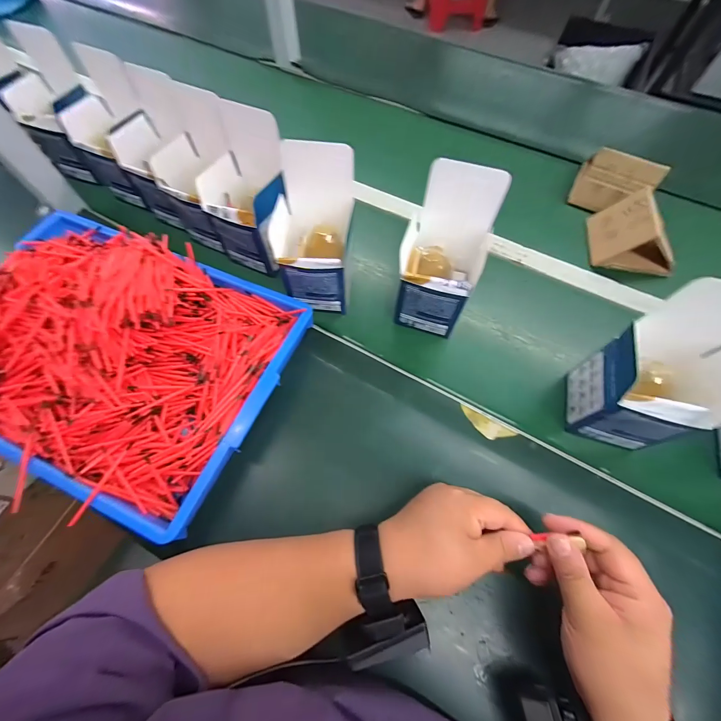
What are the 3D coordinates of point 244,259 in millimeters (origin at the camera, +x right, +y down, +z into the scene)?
(-170, -148, 479)

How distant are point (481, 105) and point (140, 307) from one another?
0.764m

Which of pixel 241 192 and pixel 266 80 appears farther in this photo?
pixel 266 80

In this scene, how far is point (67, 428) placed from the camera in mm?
325

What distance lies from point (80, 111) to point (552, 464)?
815 millimetres

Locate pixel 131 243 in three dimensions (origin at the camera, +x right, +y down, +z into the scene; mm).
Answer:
(-285, -145, 404)

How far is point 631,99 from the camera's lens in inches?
27.70

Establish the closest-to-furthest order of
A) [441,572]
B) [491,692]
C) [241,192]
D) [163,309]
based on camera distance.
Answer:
1. [441,572]
2. [491,692]
3. [163,309]
4. [241,192]

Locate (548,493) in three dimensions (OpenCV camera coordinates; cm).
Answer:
(21.4, 15.1, 36.8)

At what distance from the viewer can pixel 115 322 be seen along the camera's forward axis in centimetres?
36.1

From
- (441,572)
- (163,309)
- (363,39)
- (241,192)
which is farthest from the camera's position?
(363,39)

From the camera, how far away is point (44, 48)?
48.1cm

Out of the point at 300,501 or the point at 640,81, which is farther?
the point at 640,81

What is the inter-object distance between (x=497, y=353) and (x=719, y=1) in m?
1.902

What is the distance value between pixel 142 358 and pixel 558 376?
1.727ft

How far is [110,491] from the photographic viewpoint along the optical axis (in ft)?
1.027

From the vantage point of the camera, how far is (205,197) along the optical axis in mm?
418

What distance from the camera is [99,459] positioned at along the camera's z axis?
0.321 m

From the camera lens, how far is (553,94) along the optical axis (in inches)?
28.90

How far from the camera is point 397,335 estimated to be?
1.564ft

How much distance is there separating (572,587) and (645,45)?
7.887 ft

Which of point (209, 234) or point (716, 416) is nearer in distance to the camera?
point (716, 416)

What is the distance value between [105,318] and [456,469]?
1.388 ft
